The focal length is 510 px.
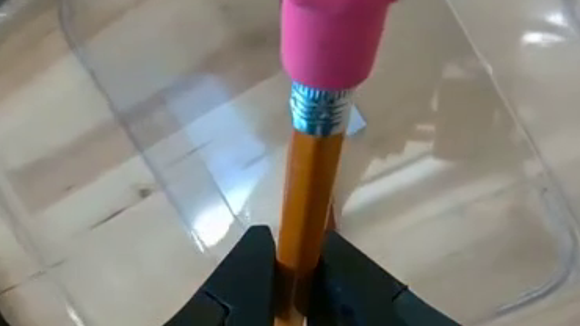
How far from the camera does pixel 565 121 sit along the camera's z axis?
0.686 ft

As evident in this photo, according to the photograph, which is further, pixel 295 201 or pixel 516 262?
pixel 516 262

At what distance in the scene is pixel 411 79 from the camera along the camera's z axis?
0.21m

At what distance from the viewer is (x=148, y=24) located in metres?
0.23

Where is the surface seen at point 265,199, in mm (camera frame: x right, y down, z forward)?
(-12, 17, 235)

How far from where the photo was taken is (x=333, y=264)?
0.282ft

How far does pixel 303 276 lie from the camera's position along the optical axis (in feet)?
0.29

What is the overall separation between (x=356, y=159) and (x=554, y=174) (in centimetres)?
7.9

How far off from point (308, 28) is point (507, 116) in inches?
6.70

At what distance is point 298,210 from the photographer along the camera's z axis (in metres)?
0.08

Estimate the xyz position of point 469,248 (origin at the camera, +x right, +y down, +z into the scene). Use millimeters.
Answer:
(77, 37, 226)

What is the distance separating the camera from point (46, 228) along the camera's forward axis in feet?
0.84

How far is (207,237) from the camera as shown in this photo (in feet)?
0.80

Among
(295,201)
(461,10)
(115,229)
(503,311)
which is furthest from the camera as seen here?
(115,229)

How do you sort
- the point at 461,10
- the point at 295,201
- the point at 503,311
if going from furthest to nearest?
the point at 503,311 → the point at 461,10 → the point at 295,201

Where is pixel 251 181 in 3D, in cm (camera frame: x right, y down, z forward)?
(-1.8, 0.8, 23.4)

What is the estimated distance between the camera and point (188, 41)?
0.734ft

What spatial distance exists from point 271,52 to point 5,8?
13.3 centimetres

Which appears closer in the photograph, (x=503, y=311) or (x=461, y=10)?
(x=461, y=10)

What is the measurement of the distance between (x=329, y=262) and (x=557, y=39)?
0.16 m

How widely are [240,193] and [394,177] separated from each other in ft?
0.23

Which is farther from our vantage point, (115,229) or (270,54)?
(115,229)

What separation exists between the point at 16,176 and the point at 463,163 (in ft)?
0.71
